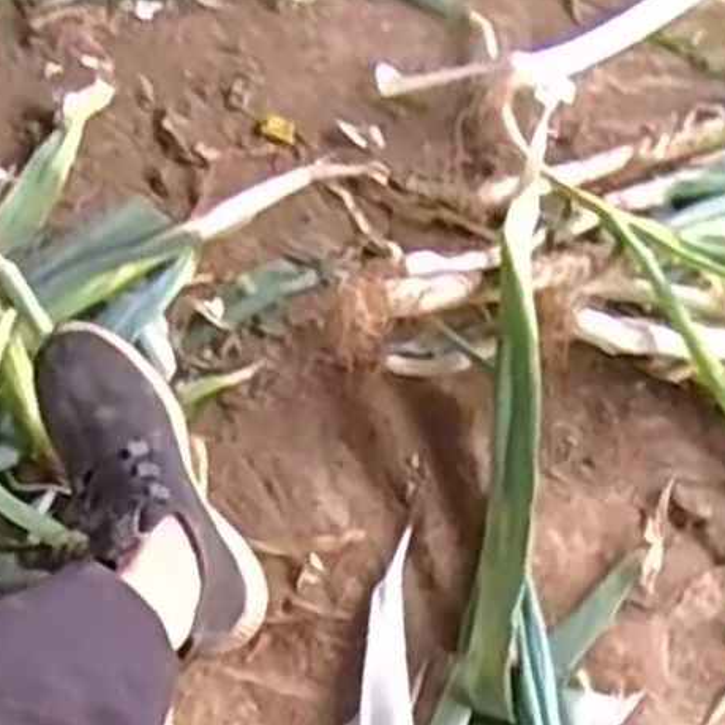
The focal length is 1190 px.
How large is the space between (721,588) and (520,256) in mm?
312

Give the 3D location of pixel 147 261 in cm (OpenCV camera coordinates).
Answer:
(-18.6, -8.5, 110.9)

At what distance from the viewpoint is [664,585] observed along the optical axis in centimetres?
87.6

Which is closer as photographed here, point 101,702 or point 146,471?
point 101,702

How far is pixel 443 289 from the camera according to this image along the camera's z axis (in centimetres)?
98.1

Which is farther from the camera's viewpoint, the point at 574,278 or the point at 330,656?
the point at 574,278

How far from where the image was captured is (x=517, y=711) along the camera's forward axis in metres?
0.802

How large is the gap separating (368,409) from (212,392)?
0.130m

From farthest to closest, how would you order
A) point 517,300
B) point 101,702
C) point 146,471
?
point 517,300
point 146,471
point 101,702

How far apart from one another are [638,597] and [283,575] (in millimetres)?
271

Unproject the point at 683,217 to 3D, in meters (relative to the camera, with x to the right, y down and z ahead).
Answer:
(0.292, -0.133, 1.083)

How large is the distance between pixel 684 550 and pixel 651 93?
568mm

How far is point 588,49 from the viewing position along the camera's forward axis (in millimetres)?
1276

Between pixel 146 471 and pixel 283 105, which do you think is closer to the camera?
pixel 146 471

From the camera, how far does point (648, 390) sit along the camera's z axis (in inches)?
39.56

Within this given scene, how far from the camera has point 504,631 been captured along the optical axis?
82.8cm

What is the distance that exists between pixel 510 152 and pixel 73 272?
43.0cm

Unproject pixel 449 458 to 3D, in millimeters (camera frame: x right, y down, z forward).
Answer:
(71, 78, 967)

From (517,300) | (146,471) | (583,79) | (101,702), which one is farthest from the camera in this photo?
(583,79)

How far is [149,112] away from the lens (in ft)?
4.139

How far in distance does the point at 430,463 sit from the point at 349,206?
12.04 inches

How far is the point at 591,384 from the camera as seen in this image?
3.329 feet

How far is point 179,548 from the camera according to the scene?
31.92 inches
